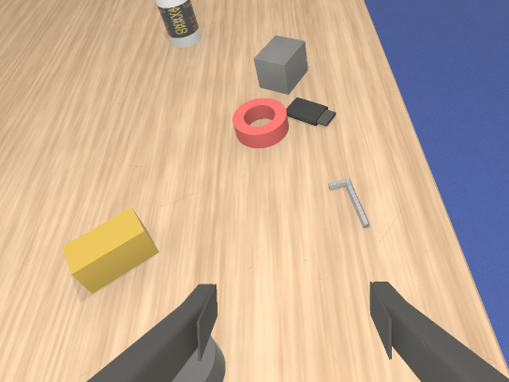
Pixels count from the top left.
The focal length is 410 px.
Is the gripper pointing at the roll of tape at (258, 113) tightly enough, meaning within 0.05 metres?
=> No.
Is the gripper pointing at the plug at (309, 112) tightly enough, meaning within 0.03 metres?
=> No.
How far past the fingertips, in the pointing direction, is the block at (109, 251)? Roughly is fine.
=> 16 centimetres.
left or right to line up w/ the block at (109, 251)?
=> Left.
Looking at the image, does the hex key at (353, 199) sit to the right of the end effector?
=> Yes.
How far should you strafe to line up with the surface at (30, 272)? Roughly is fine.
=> 22 centimetres to the left.
